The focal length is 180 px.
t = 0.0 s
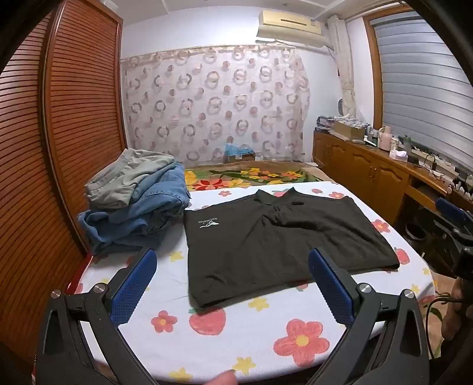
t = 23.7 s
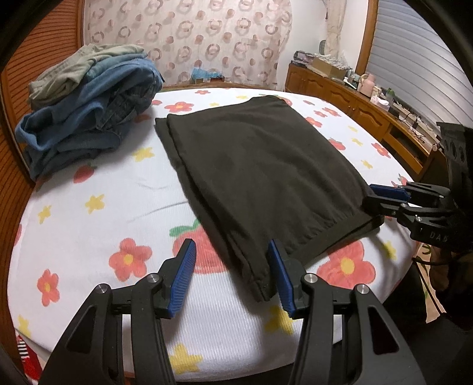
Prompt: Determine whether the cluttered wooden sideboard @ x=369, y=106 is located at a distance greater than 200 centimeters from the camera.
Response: nope

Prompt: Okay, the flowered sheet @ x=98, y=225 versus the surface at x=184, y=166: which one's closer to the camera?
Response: the flowered sheet @ x=98, y=225

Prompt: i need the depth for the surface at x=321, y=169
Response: approximately 19.1 centimeters

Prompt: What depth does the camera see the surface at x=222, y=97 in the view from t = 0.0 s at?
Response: approximately 184.7 centimeters

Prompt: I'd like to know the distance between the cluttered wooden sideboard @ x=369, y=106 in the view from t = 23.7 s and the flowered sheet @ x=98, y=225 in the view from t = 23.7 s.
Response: approximately 163.7 centimeters

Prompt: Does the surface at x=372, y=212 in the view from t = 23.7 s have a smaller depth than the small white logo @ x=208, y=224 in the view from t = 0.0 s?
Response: yep

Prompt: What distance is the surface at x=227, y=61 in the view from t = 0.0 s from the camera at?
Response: approximately 164.8 centimeters

